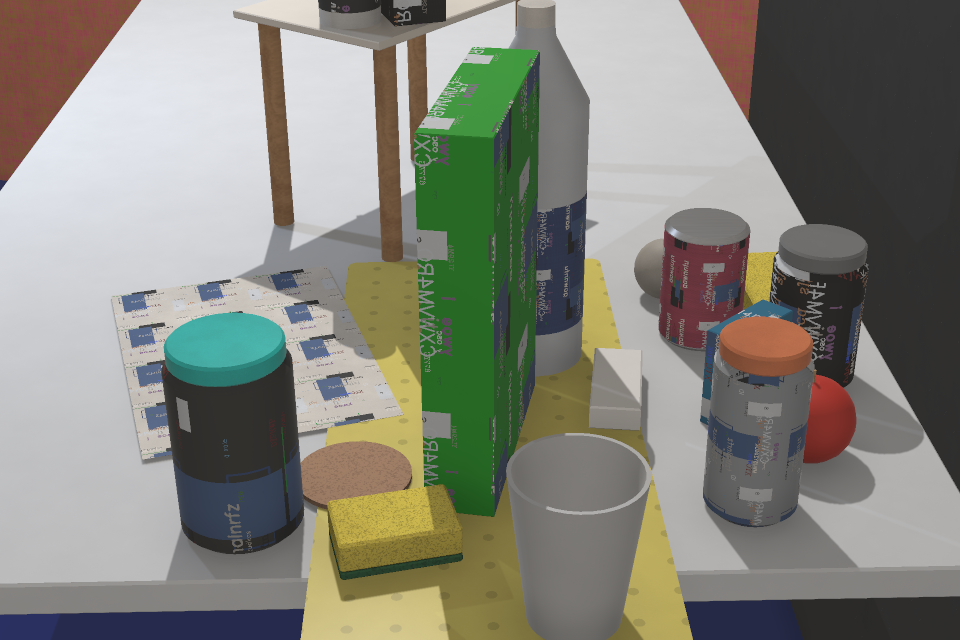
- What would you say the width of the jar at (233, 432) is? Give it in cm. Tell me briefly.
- Somewhere near 8.6 centimeters.
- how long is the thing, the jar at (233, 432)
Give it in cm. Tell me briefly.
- My estimate is 16.8 centimeters.
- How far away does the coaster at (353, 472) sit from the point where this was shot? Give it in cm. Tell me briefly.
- I'd estimate 104.9 centimeters.
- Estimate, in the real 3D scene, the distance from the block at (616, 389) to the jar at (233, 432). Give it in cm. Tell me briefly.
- My estimate is 34.3 centimeters.
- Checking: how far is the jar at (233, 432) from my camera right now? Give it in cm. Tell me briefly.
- Depth: 91.9 centimeters.
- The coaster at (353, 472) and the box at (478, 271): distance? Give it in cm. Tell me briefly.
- Just about 22.2 centimeters.
